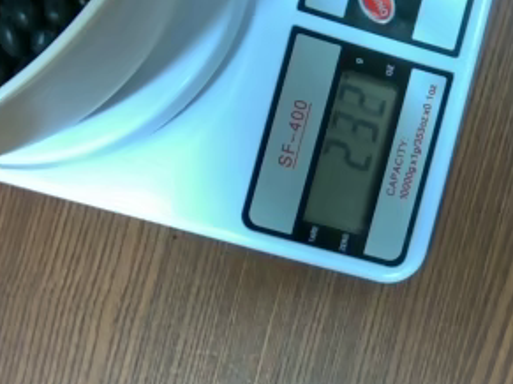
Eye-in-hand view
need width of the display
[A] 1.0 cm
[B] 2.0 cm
[B] 2.0 cm
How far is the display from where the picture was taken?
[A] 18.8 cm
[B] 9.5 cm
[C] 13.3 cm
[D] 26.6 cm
[A] 18.8 cm
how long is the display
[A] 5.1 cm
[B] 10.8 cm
[A] 5.1 cm
